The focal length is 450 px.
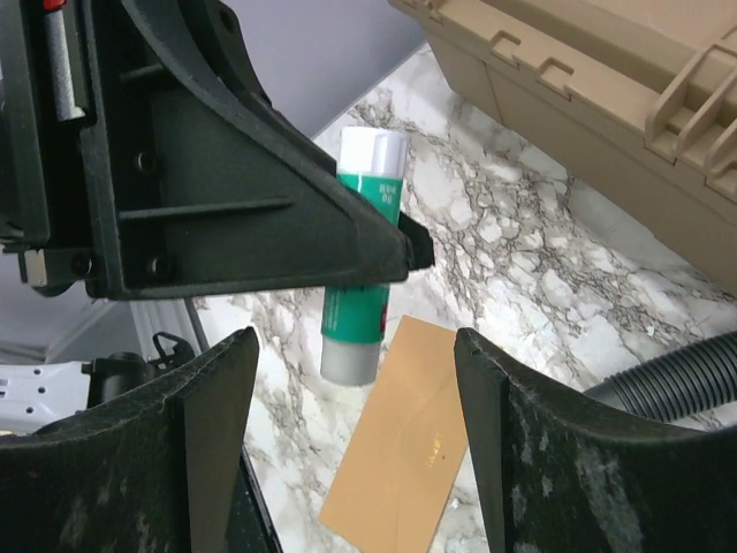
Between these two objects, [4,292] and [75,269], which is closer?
[75,269]

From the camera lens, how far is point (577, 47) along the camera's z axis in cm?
28.1

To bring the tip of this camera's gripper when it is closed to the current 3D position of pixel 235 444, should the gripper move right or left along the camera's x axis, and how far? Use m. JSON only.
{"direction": "left", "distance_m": 0.032}

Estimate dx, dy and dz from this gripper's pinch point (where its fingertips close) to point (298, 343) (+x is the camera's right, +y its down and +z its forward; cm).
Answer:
(-8.0, 5.5, 37.8)

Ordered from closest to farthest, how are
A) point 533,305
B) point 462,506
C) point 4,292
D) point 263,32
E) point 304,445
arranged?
1. point 462,506
2. point 533,305
3. point 304,445
4. point 263,32
5. point 4,292

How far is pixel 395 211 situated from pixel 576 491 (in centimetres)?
8.6

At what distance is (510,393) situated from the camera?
9.1 cm

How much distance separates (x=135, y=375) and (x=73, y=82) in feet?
1.33

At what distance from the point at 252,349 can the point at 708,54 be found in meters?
0.25

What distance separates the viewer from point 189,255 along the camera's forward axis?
0.440 feet

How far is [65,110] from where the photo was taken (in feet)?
0.40

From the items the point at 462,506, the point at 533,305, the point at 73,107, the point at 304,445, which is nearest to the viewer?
the point at 73,107

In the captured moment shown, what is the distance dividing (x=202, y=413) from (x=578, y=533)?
7.7 centimetres

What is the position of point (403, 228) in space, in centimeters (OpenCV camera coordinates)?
(1.0, -1.6, 13.9)

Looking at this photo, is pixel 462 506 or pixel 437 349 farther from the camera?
pixel 437 349

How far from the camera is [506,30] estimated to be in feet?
1.04

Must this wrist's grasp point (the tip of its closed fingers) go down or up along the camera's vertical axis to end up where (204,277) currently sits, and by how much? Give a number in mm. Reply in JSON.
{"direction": "up", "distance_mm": 20}

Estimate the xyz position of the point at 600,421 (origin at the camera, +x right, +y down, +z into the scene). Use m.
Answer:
(0.037, 0.023, 0.073)

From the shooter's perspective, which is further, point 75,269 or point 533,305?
point 533,305

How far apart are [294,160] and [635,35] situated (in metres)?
0.23

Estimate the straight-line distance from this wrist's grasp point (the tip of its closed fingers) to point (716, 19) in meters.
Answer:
0.24

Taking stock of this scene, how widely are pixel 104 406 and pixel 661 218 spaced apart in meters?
0.40

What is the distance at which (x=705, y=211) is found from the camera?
294 millimetres

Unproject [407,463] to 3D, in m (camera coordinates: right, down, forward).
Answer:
(0.033, 0.172, 0.421)

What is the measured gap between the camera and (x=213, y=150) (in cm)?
12.8

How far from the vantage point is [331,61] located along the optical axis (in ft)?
2.05

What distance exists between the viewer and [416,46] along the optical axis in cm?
66.8
